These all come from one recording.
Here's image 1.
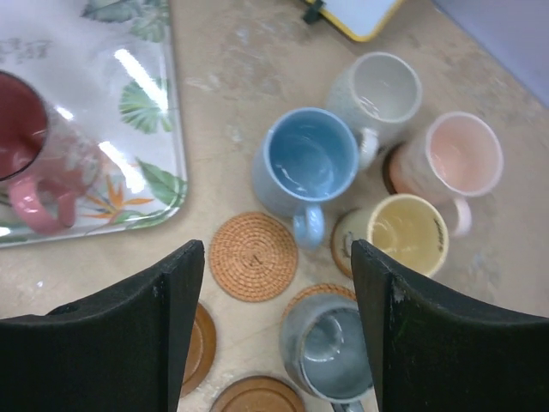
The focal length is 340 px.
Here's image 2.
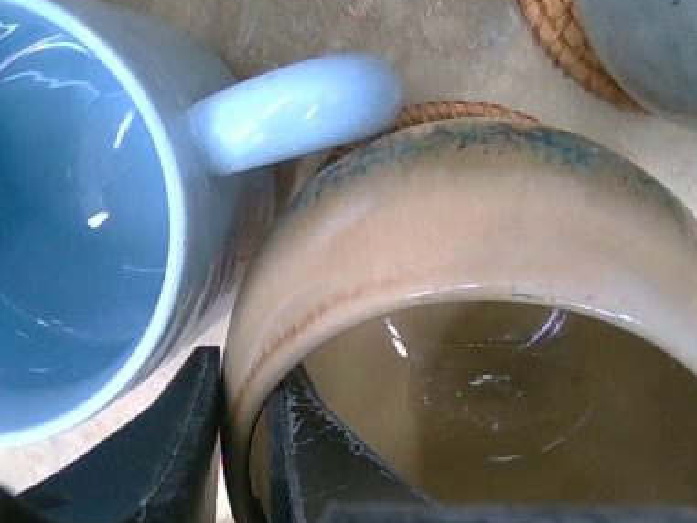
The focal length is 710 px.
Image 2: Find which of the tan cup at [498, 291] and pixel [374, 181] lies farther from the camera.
pixel [374, 181]
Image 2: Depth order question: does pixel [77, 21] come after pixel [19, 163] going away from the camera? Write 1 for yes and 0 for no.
0
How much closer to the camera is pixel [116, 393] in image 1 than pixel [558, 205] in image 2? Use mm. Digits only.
40
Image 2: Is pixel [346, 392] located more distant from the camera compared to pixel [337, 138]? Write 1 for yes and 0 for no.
1
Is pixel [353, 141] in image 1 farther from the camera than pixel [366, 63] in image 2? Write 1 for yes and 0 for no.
1
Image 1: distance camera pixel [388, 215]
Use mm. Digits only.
366
